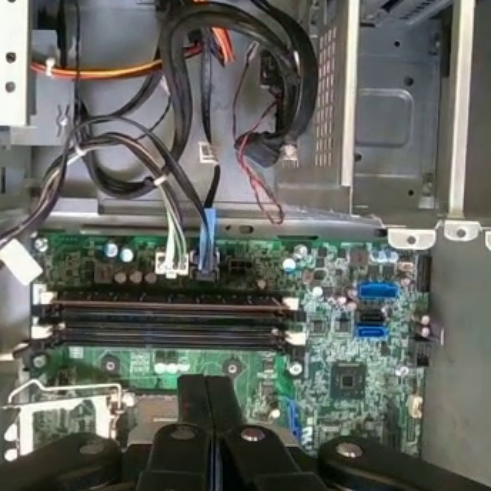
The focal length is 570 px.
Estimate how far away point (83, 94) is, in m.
0.346
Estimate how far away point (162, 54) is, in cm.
26.6
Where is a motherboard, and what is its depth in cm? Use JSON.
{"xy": [313, 323], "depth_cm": 34.4}
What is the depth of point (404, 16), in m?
0.322
